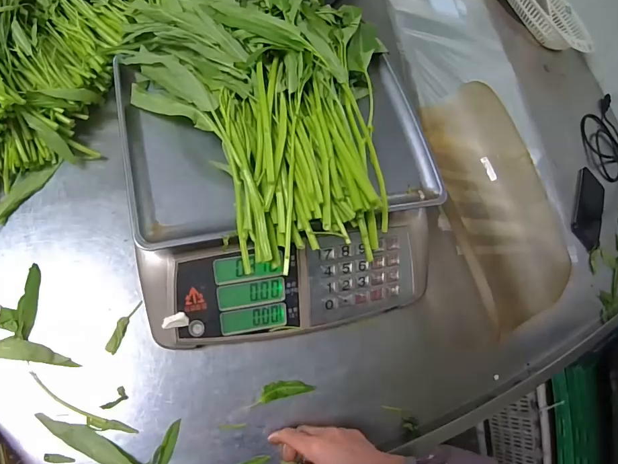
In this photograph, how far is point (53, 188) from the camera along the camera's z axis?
0.46m

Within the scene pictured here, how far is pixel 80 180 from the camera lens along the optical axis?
1.554 feet

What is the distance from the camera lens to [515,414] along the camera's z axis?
933 mm

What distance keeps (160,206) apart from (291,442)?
278 millimetres

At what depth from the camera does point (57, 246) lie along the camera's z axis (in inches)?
17.43

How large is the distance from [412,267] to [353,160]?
17.4cm

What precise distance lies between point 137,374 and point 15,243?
0.23 meters

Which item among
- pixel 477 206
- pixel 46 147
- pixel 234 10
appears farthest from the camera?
pixel 477 206

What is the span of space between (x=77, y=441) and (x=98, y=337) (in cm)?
13.1

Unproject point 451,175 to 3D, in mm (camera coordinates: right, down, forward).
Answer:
(230, -90, 626)

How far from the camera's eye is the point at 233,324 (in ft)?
1.43

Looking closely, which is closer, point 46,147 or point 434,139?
point 46,147

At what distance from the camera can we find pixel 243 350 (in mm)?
466

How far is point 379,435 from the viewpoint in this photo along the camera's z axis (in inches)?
19.15

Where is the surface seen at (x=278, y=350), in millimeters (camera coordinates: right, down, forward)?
(-33, 140, 478)

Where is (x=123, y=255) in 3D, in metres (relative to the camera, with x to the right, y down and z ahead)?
(-0.224, 0.027, 0.465)

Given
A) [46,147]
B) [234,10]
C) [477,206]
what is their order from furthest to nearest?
[477,206] → [46,147] → [234,10]

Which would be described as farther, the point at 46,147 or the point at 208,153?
the point at 46,147

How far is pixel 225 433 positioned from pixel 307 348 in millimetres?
140

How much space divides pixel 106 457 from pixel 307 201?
0.36 m

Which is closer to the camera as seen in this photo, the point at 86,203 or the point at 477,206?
the point at 86,203

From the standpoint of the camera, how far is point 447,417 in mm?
497

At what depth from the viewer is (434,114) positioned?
62.6cm
